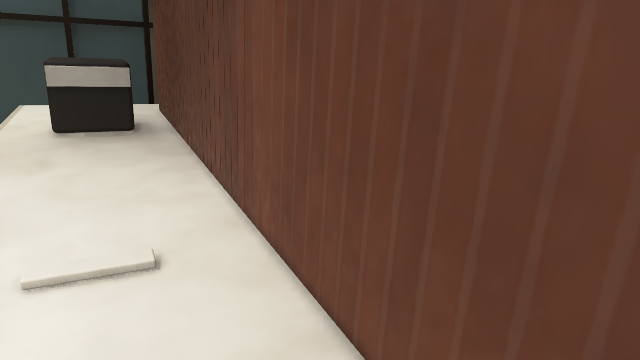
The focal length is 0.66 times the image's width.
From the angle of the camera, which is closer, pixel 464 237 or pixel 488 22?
pixel 488 22

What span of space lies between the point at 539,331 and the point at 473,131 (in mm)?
263

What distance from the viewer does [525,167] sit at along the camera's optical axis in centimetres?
51.5

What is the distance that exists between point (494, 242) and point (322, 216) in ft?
1.675

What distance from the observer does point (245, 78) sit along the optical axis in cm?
146.9

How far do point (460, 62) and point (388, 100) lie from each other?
0.573 feet

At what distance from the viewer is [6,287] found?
3.563ft

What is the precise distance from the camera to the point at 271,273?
1220mm

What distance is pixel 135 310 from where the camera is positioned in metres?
1.024

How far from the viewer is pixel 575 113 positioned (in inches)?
17.91

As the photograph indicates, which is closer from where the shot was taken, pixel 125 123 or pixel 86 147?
pixel 86 147

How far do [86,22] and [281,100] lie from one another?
14.864ft

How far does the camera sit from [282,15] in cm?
113.4

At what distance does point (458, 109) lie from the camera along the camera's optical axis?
60.4cm

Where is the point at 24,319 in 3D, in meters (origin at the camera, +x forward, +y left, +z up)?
(0.971, 0.668, -0.315)

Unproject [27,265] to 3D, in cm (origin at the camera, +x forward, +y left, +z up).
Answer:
(119.2, 81.1, -23.7)

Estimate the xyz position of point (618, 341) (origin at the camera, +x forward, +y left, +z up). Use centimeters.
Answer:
(43.6, -30.3, -16.4)

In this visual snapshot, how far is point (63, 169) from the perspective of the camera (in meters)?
2.026

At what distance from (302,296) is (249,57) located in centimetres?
78.6

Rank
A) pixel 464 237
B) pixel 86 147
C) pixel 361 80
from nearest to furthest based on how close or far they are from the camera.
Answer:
pixel 464 237 → pixel 361 80 → pixel 86 147

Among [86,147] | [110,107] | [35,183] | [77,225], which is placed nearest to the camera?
[77,225]

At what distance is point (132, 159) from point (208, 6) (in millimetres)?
907

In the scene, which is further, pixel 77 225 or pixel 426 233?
pixel 77 225
